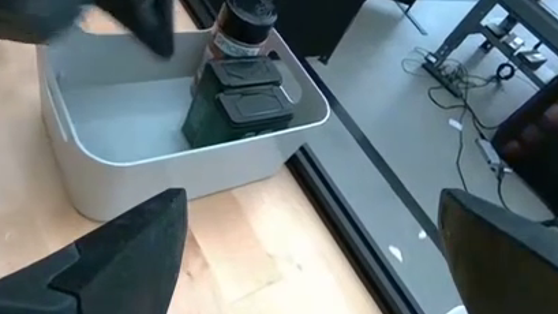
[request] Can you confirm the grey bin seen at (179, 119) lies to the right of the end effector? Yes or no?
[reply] No.
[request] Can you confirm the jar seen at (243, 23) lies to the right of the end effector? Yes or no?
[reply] No.
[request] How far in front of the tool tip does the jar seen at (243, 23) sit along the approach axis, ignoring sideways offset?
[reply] 25.0 centimetres.
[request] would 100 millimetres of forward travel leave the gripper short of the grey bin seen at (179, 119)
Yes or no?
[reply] Yes.
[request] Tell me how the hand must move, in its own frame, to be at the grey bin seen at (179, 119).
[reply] Left: 9.2 centimetres, down: 7.4 centimetres, forward: 27.1 centimetres.
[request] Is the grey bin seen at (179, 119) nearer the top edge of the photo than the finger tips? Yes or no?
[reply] Yes.
